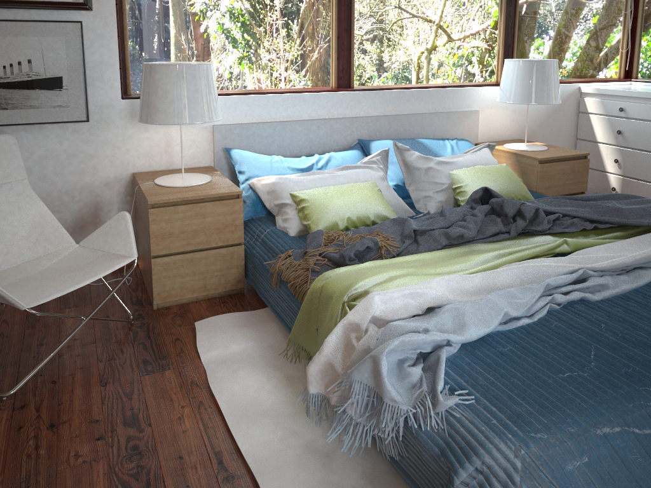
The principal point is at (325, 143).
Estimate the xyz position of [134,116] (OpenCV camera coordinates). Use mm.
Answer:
(-1014, -142, 2944)

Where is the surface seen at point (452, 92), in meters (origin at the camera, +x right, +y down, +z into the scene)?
(0.87, -0.35, 3.80)

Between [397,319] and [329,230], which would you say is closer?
[397,319]

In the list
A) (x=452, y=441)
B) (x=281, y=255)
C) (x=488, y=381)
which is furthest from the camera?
(x=281, y=255)

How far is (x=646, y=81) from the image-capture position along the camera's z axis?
4434mm

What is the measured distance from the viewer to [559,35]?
4315mm

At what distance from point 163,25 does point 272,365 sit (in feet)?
6.32

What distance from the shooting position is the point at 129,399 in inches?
73.9

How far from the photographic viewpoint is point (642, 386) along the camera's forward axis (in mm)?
1452

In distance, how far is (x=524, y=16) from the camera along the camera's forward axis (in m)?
4.14

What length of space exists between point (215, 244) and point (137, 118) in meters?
0.86

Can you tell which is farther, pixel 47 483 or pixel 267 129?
pixel 267 129

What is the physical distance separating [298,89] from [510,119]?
165cm

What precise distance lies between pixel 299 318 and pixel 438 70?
93.8 inches

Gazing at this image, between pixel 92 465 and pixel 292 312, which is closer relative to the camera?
pixel 92 465

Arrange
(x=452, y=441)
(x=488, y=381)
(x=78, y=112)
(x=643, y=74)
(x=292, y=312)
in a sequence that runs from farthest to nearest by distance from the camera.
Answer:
1. (x=643, y=74)
2. (x=78, y=112)
3. (x=292, y=312)
4. (x=488, y=381)
5. (x=452, y=441)

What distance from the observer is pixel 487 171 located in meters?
3.06

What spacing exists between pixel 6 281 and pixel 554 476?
6.61 feet

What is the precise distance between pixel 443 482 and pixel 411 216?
5.46 ft

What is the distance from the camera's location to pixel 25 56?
266 centimetres

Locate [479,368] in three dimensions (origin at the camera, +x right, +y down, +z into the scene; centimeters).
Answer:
(42, 62, 153)

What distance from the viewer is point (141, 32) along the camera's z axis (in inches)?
119

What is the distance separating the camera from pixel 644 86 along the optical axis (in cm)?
437
